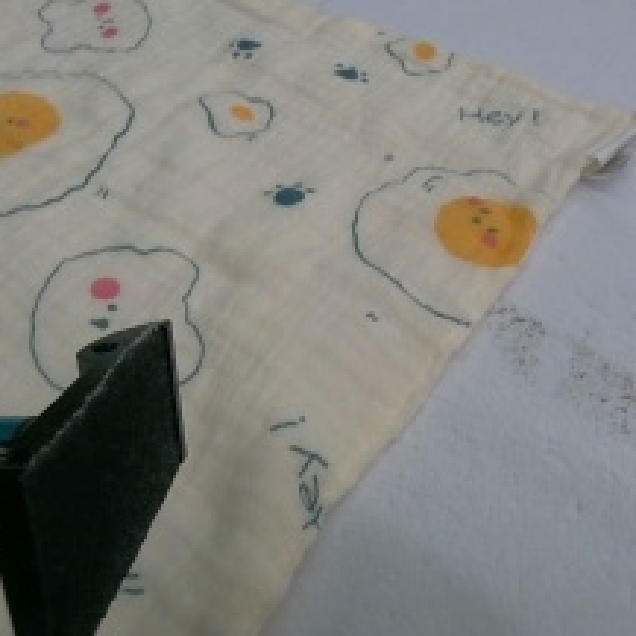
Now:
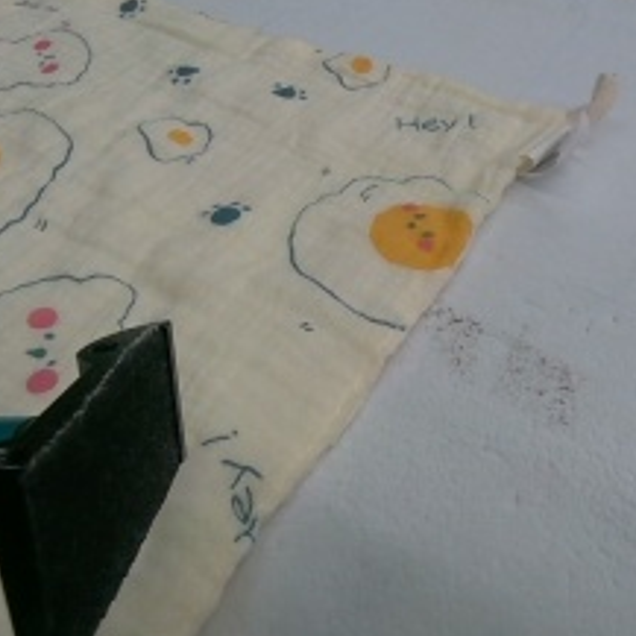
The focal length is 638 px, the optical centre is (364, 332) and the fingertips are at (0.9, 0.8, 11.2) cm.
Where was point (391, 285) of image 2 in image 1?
[456, 280]
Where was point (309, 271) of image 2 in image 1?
[373, 259]
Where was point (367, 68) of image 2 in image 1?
[431, 55]
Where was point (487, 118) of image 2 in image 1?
[552, 115]
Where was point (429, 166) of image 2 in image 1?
[493, 161]
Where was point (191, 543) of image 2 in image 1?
[262, 529]
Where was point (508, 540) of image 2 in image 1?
[570, 546]
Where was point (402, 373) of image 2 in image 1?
[466, 370]
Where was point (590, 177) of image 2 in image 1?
out of view
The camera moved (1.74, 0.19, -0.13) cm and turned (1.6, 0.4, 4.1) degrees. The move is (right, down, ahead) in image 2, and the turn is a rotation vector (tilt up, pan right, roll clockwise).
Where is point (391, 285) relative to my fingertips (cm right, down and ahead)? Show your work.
Same point in image 1: (456, 280)
Lens distortion: small
Without the rotation = (456, 280) rotated by (-1.6, -0.4, -4.1) degrees = (448, 292)
Disparity in x = 448 - 391 = 57 px
Pixels from centre = 448 - 364 = 84 px
Depth = (focal length * move right - pixels from centre * move ahead) / disparity = (638 * 1.74 - 84 * (-0.13)) / 57 = (1110.12 - (-10.92)) / 57 = 1121.04 / 57 = 19.7 cm
Right of the camera = (x - centre x) * depth / focal length = (391 - 364) * 19.7 / 638 = 0.8 cm
Down from the camera = (y - centre y) * depth / focal length = (285 - 332) * 19.7 / 638 = -1.5 cm
From the fingertips = (right, down, depth) - fingertips = (0.8, -1.5, 19.7) - (0.9, 0.8, 11.2) = (-0.1, -2.3, 8.5) cm
Would closing now pinch that exact spot? no
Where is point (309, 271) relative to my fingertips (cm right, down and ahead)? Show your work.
Same point in image 1: (373, 259)
Lens distortion: small
Without the rotation = (373, 259) rotated by (-1.6, -0.4, -4.1) degrees = (364, 277)
Disparity in x = 364 - 309 = 55 px
Pixels from centre = 364 - 364 = 0 px
Depth = (focal length * move right - pixels from centre * move ahead) / disparity = (638 * 1.74 - 0 * (-0.13)) / 55 = (1110.12 - 0) / 55 = 1110.12 / 55 = 20.2 cm
Right of the camera = (x - centre x) * depth / focal length = (309 - 364) * 20.2 / 638 = -1.7 cm
Down from the camera = (y - centre y) * depth / focal length = (271 - 332) * 20.2 / 638 = -1.9 cm
From the fingertips = (right, down, depth) - fingertips = (-1.7, -1.9, 20.2) - (0.9, 0.8, 11.2) = (-2.6, -2.7, 9.0) cm
Would closing now pinch that exact spot? no
